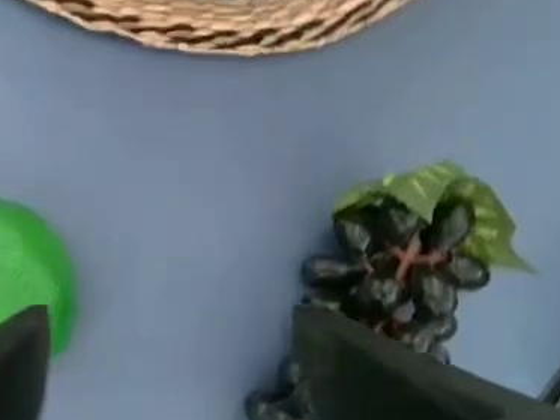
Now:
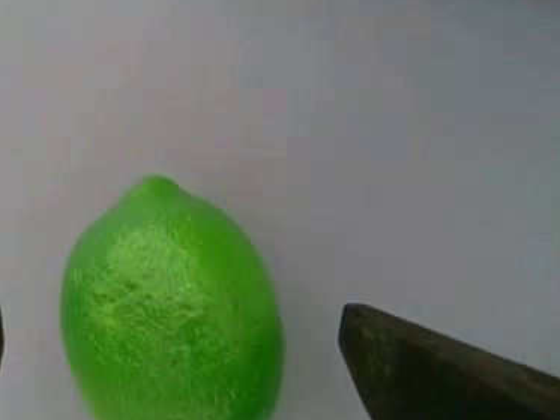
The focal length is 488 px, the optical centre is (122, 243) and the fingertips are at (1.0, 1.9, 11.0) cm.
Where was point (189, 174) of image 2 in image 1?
[4, 184]
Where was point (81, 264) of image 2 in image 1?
out of view
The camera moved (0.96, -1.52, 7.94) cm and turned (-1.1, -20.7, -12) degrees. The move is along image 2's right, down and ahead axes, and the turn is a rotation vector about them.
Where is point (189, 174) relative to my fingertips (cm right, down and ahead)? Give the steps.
Match in image 1: (4, 184)
Lens distortion: small
With the camera's turn undone = (4, 184) rotated by (1.1, 20.7, 12) degrees = (197, 171)
Shift in x = 197 - 189 = 8 px, too small to triangulate
Estimated depth ≈ 14.9 cm
Right of the camera = (x - centre x) * depth / focal length = (189 - 122) * 14.9 / 488 = 2.0 cm
Down from the camera = (y - centre y) * depth / focal length = (174 - 243) * 14.9 / 488 = -2.1 cm
Offset = (right, down, depth) - fingertips = (2.0, -2.1, 14.9) - (1.0, 1.9, 11.0) = (1.0, -4.0, 3.9) cm
Would the fingertips close on that exact spot? no
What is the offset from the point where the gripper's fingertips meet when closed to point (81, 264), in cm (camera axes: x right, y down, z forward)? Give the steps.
Match in image 1: out of view, so can't triangulate
Estimated depth ≈ 11.9 cm
Right of the camera = (x - centre x) * depth / focal length = (81 - 122) * 11.9 / 488 = -1.0 cm
Down from the camera = (y - centre y) * depth / focal length = (264 - 243) * 11.9 / 488 = 0.5 cm
Offset = (right, down, depth) - fingertips = (-1.0, 0.5, 11.9) - (1.0, 1.9, 11.0) = (-2.0, -1.4, 0.9) cm
Would the fingertips close on that exact spot? maybe
